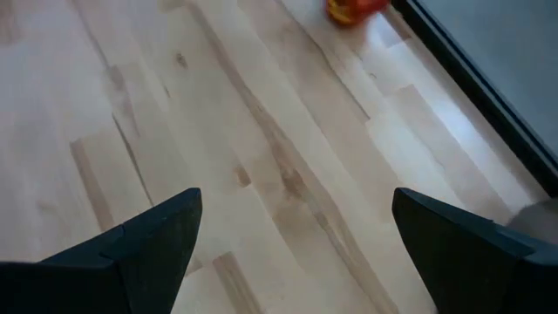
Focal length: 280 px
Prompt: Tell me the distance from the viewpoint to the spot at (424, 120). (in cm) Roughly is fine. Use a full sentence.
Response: From where the picture was taken, the spot at (424, 120) is about 31 centimetres away.

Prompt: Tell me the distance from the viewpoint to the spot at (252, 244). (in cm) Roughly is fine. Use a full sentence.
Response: From where the picture was taken, the spot at (252, 244) is about 25 centimetres away.

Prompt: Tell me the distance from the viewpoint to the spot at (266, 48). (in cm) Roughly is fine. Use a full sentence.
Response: From where the picture was taken, the spot at (266, 48) is about 32 centimetres away.

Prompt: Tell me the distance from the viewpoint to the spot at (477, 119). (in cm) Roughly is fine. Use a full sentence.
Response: From where the picture was taken, the spot at (477, 119) is about 32 centimetres away.

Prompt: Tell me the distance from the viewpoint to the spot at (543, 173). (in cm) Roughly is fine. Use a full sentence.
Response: From where the picture was taken, the spot at (543, 173) is about 30 centimetres away.

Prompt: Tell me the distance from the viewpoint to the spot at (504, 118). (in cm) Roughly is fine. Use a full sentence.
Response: From where the picture was taken, the spot at (504, 118) is about 31 centimetres away.

